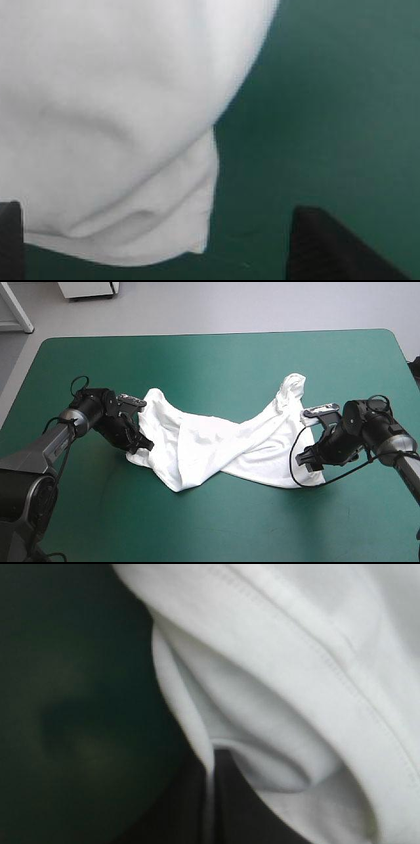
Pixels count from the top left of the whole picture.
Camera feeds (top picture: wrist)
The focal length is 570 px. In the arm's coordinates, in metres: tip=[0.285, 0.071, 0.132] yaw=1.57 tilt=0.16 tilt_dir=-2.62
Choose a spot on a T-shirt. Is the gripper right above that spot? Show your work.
T-shirt: at (10, 18)
Going straight down, the gripper lands at: (167, 170)
Error right in the picture ≈ -0.047 m
Error up in the picture ≈ 0.043 m
Picture right, in the arm's axes = (cos(yaw), sin(yaw)) = (cos(1.57), sin(1.57)) = (0.001, 1.000)
Picture up, in the arm's axes = (-sin(yaw), cos(yaw)) = (-1.000, 0.001)
Move = error right · picture right + error up · picture up = -0.047 · (0.001, 1.000) + 0.043 · (-1.000, 0.001) = (-0.043, -0.047) m
Goal = tip + move = (0.285, 0.071) + (-0.043, -0.047) = (0.242, 0.024) m
Length of the move = √((-0.043)² + (-0.047)²) = 0.064 m
Lined up (within 0.02 m)? 0.064 ≥ 0.02, so no
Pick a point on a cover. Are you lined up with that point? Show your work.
Cover: at (92, 40)
Going straight down, the gripper lands at: (167, 170)
Error right in the picture ≈ -0.022 m
Error up in the picture ≈ 0.037 m
Picture right, in the arm's axes = (cos(yaw), sin(yaw)) = (cos(1.57), sin(1.57)) = (0.001, 1.000)
Picture up, in the arm's axes = (-sin(yaw), cos(yaw)) = (-1.000, 0.001)
Move = error right · picture right + error up · picture up = -0.022 · (0.001, 1.000) + 0.037 · (-1.000, 0.001) = (-0.037, -0.022) m
Goal = tip + move = (0.285, 0.071) + (-0.037, -0.022) = (0.248, 0.049) m
Length of the move = √((-0.037)² + (-0.022)²) = 0.043 m
Lined up (within 0.02 m)? 0.043 ≥ 0.02, so no
